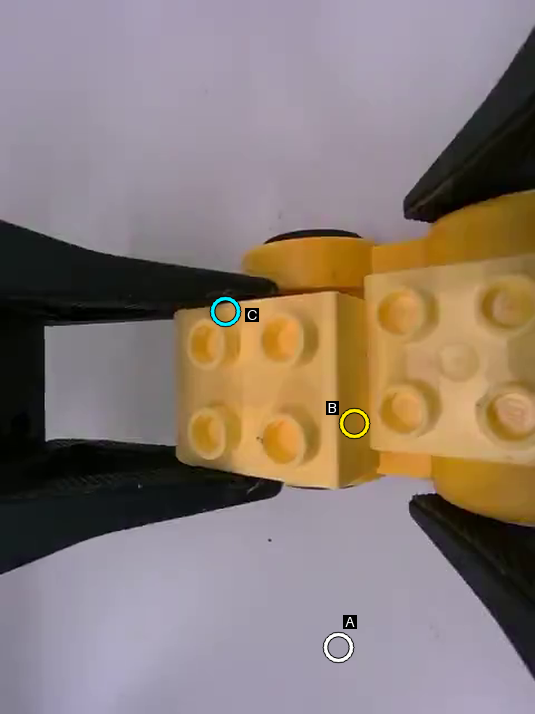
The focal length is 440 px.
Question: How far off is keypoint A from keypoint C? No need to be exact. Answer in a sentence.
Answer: The distance is about 11cm.

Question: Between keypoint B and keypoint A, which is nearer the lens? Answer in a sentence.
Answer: It looks like keypoint B is nearer.

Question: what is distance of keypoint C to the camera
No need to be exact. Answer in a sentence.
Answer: That's 8cm.

